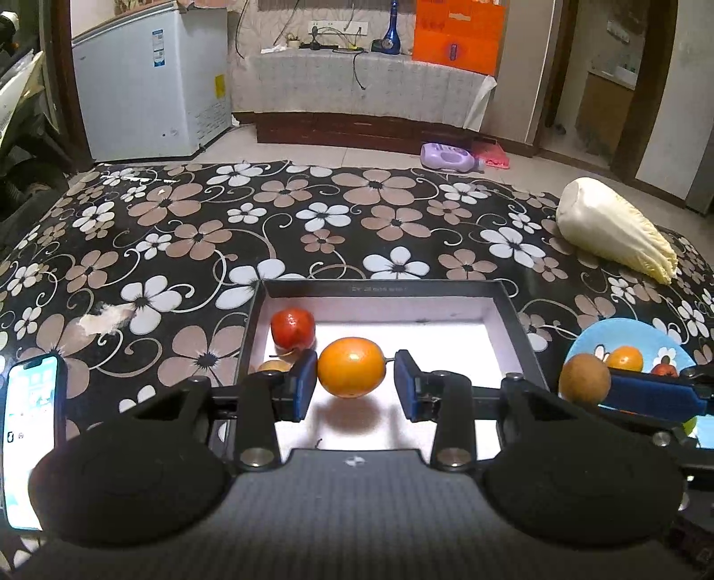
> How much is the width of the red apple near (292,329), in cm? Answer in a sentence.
The red apple near (292,329) has a width of 2.9 cm.
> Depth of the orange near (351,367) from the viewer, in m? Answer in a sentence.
In camera coordinates, the orange near (351,367) has a depth of 0.148 m.
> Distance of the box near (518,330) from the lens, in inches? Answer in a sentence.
The depth of the box near (518,330) is 8.0 in.
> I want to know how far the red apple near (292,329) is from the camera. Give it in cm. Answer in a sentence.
The depth of the red apple near (292,329) is 20.9 cm.
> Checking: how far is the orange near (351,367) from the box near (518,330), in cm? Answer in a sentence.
The distance separating the orange near (351,367) and the box near (518,330) is roughly 12.4 cm.
